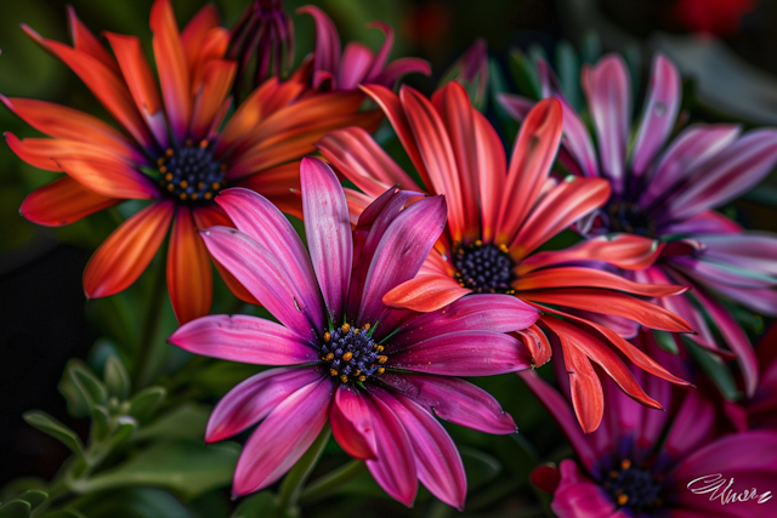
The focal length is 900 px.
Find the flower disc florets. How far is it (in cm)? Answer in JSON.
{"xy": [352, 354], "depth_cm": 15.2}
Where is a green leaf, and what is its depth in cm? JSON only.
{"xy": [173, 468], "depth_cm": 19.2}
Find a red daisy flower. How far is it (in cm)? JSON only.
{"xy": [511, 234], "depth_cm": 17.8}
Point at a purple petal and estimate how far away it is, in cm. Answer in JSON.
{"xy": [327, 232], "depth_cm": 15.0}
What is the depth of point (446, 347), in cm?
14.8
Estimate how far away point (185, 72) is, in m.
0.184
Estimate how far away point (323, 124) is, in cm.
17.5
